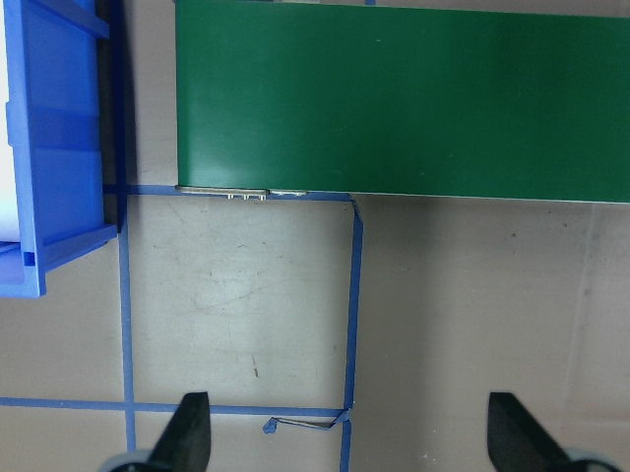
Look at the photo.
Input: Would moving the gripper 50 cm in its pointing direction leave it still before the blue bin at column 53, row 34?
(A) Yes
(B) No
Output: B
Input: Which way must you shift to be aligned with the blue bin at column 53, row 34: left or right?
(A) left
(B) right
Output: A
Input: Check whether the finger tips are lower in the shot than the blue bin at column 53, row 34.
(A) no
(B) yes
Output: B
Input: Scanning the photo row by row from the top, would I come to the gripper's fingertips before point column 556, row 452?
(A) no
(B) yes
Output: B
